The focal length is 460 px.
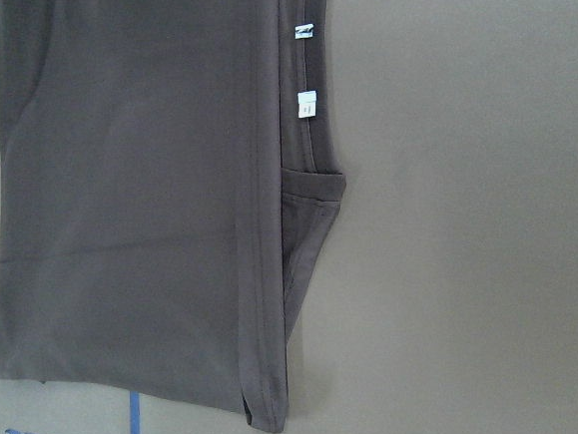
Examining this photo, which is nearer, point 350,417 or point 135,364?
point 350,417

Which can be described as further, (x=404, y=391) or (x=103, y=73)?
(x=103, y=73)

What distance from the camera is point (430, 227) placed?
291mm

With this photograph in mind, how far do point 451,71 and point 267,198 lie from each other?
0.148 m

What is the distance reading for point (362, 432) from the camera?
0.300m

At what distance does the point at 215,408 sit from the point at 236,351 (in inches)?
1.85

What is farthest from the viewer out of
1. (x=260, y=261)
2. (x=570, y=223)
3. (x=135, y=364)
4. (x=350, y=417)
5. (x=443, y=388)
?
(x=135, y=364)

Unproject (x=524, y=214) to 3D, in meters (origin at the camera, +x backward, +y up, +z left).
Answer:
(-0.271, 0.002, -0.137)

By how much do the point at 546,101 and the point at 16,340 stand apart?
0.474 meters

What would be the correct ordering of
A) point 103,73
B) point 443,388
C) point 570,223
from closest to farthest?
1. point 570,223
2. point 443,388
3. point 103,73

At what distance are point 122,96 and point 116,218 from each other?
10.6 cm

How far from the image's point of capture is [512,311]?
10.64 inches

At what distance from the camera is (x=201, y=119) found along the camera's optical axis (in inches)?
14.22

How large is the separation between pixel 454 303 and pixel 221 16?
0.271m

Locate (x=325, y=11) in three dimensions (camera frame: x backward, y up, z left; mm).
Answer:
(-325, 145, -26)

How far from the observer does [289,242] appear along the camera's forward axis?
1.075ft

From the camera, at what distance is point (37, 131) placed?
435 mm

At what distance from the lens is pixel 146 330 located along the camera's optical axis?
37.1 cm

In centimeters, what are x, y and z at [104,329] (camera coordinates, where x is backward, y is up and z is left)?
(-38.8, -9.5, 15.6)

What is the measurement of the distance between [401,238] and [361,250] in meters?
0.027

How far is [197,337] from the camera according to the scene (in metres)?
0.352

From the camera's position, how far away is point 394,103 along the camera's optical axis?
0.996 feet

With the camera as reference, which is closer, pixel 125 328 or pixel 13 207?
pixel 125 328
